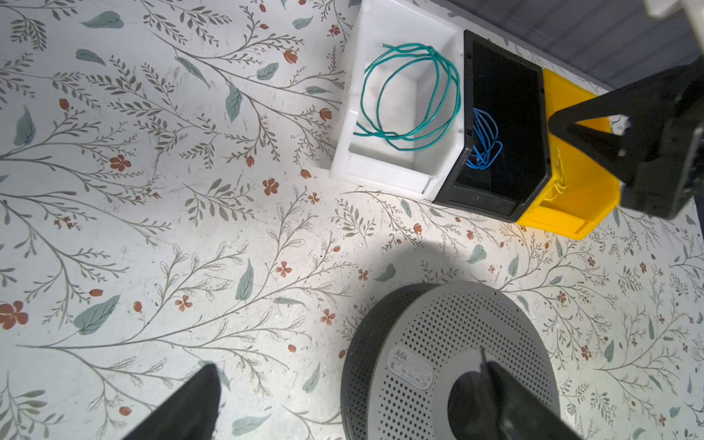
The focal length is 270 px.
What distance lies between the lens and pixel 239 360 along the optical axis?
0.240 m

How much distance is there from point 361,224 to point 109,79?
27.1 cm

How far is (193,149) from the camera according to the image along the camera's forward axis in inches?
10.34

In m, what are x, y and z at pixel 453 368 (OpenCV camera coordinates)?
(0.086, 0.118, 0.235)

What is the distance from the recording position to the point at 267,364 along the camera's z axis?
0.247m

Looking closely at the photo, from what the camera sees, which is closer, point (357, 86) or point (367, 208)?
point (357, 86)

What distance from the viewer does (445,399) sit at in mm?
227

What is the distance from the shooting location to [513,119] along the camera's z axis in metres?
0.369

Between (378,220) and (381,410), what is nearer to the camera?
(381,410)

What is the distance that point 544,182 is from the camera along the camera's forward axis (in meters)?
0.318

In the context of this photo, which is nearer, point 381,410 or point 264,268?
point 381,410

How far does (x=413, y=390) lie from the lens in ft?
0.717

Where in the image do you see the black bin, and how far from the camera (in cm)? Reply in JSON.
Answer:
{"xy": [479, 196], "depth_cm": 31.4}

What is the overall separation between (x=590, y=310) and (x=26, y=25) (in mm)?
707

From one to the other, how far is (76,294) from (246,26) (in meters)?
0.291

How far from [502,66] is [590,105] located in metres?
0.153

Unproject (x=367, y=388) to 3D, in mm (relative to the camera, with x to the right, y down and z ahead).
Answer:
(12, 122, 214)

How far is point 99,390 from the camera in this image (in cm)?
20.5
